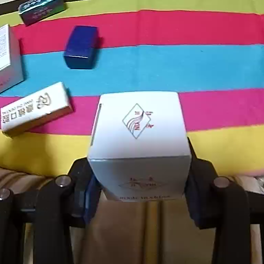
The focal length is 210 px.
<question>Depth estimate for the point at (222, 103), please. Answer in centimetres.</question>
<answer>19.6 centimetres</answer>
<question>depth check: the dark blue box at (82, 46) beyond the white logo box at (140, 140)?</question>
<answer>yes</answer>
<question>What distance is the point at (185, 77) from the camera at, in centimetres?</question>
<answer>21.0 centimetres</answer>
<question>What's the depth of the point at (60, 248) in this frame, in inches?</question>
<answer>2.1 inches</answer>
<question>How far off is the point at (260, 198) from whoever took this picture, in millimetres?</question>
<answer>72 millimetres</answer>
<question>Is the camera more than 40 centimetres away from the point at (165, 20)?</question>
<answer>no</answer>
